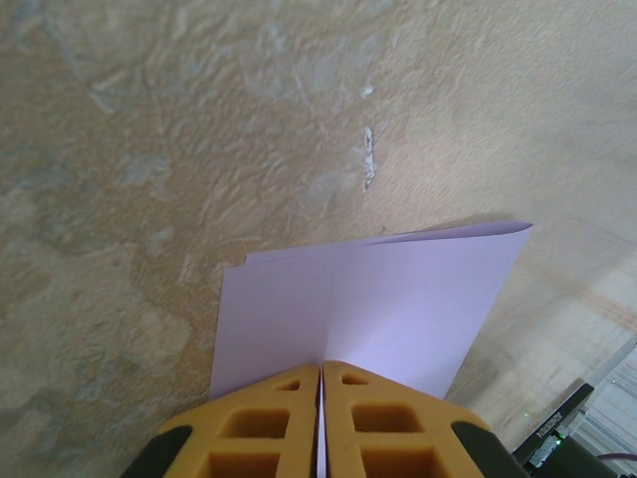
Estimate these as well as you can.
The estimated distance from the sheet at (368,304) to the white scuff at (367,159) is 3.7 centimeters.
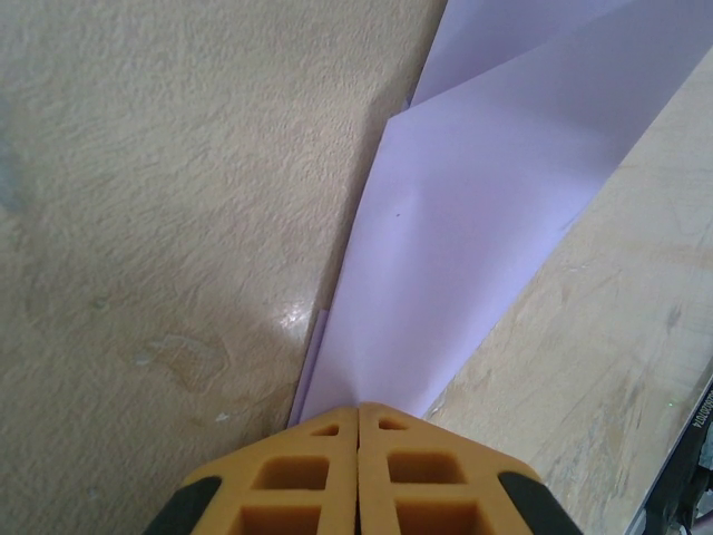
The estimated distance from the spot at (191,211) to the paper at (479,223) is 5.6 centimeters.
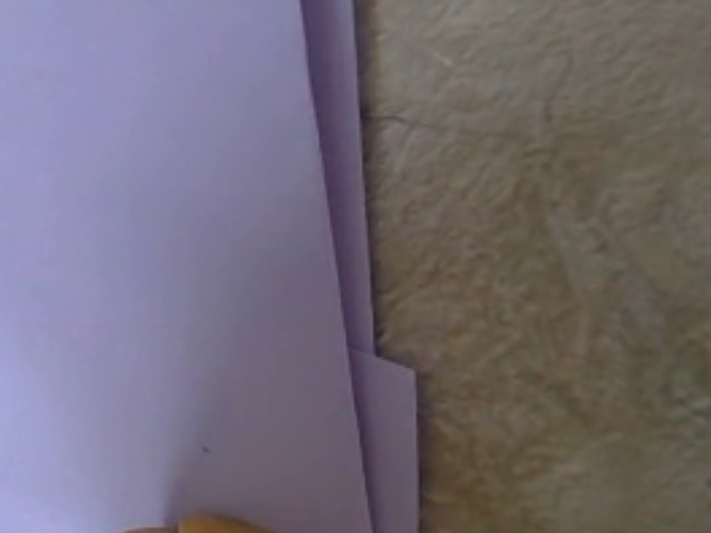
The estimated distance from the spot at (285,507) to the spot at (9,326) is 2.9 centimeters.
